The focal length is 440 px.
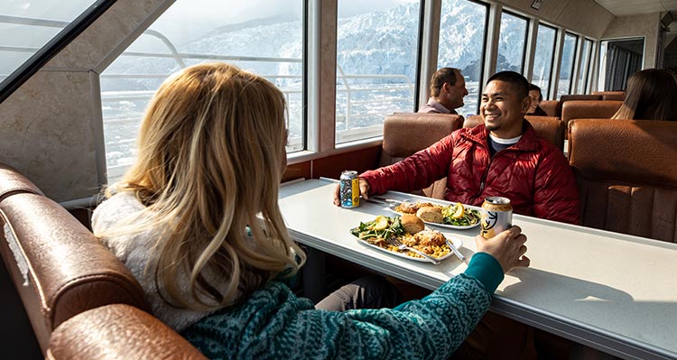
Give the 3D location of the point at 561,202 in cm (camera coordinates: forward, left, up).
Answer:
(183, -93, -9)

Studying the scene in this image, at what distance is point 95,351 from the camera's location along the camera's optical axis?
1.45 feet

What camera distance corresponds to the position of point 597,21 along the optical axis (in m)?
8.38

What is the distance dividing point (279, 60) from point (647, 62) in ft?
29.8

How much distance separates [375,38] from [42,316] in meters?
4.25

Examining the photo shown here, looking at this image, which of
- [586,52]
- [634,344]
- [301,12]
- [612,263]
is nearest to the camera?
[634,344]

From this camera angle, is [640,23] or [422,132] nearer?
[422,132]

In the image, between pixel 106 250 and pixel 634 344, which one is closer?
pixel 106 250

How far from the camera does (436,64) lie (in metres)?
3.90

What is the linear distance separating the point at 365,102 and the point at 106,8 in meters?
3.86

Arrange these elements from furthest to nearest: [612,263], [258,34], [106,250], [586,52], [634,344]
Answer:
[586,52] > [258,34] > [612,263] > [634,344] > [106,250]

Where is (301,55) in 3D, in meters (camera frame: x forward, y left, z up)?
(2.71, 0.23, 0.77)

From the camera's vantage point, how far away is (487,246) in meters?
1.13

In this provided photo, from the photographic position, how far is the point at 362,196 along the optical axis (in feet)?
6.17

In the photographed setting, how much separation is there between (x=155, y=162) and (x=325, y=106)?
81.0 inches

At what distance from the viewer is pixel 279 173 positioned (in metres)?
0.82

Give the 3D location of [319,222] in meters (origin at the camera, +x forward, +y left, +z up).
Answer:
(1.61, 0.07, -0.16)

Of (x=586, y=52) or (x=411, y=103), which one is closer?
(x=411, y=103)

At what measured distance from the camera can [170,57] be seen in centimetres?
322

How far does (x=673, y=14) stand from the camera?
9.23 metres

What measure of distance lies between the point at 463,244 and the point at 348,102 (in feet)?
12.3

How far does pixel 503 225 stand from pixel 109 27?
1596 mm

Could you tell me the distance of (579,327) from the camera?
3.08ft
